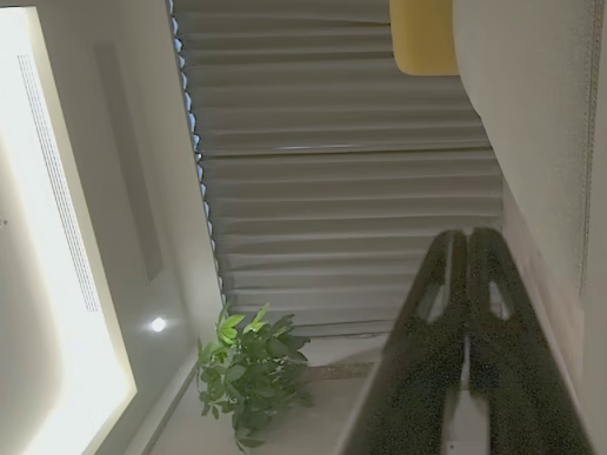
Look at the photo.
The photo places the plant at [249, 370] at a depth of 3.6 m.
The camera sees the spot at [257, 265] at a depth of 4.4 m.
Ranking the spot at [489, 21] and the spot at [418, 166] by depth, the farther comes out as the spot at [418, 166].
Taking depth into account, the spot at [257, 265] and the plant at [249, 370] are 1.0 m apart.
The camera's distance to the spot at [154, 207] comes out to 4.1 m.
